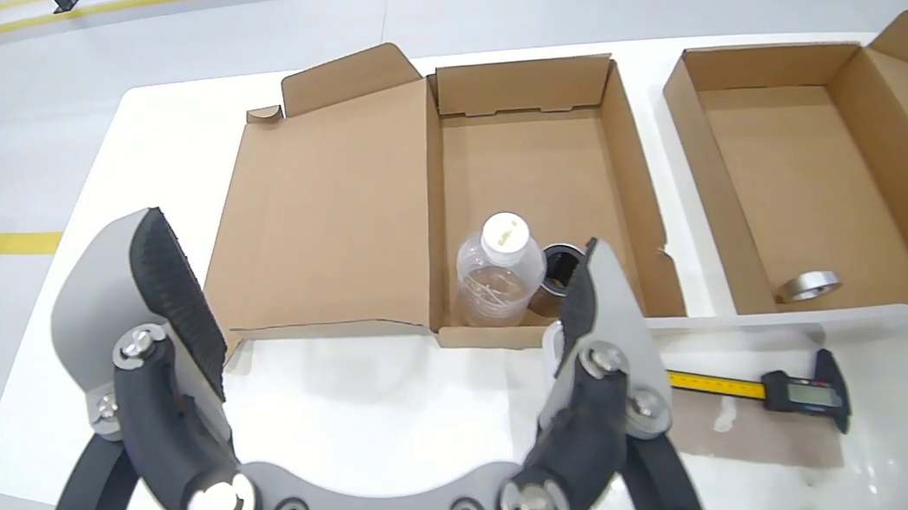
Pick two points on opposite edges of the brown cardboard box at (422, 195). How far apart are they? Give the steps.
True size ≈ 49.1 cm
Endpoints: (229, 192), (655, 200)
Size in the image = √((655 - 229)² + (200 - 192)²) = 426 px
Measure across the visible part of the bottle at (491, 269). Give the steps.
True size ≈ 6.6 cm
Endpoints: (457, 269), (545, 269)
Size in the image = 545 - 457 = 88 px
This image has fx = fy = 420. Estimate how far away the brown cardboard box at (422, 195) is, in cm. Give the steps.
Distance from the camera = focal length × true size / size in the image = 420 × 49.1 / 426 = 48.4 cm
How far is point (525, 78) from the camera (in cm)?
49.9
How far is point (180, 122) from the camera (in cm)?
63.1
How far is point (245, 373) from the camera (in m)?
0.445
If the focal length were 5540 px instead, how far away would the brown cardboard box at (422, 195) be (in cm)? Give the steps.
Distance from the camera = focal length × true size / size in the image = 5540 × 49.1 / 426 = 638.5 cm
